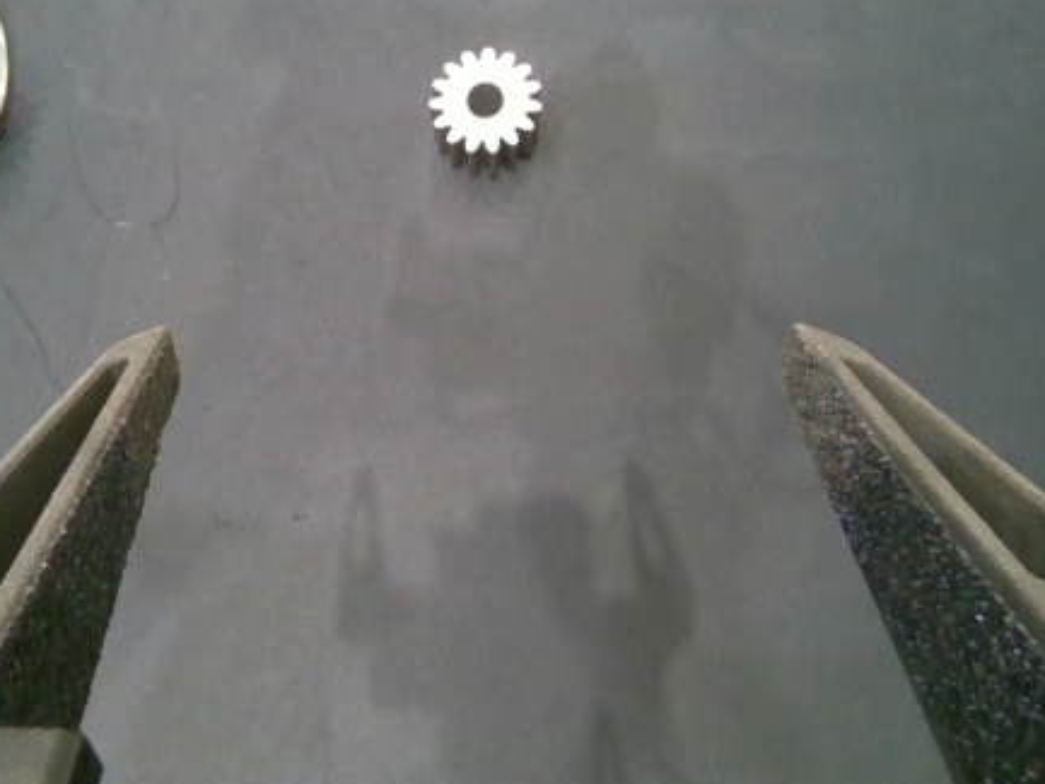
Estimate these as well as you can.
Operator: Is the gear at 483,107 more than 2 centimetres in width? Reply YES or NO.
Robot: YES
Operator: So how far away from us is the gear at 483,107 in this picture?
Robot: 305 millimetres
